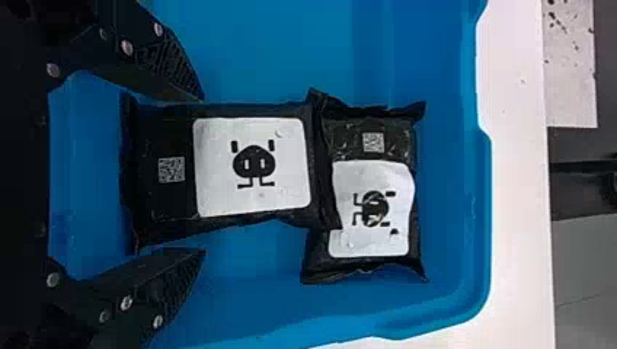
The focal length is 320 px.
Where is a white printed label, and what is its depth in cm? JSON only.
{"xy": [396, 243], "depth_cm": 22.2}
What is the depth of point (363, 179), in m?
0.21
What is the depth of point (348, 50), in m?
0.25
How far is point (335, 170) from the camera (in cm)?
21.3
